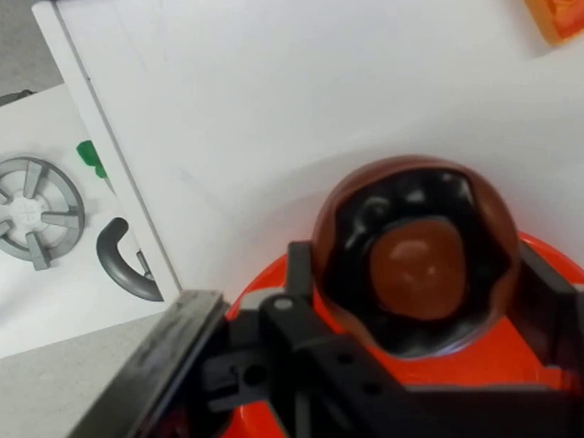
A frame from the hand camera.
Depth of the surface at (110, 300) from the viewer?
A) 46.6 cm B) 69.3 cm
B)
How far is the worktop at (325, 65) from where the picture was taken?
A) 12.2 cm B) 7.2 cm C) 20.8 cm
C)
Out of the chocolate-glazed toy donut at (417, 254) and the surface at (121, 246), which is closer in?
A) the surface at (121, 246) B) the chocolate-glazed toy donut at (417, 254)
B)
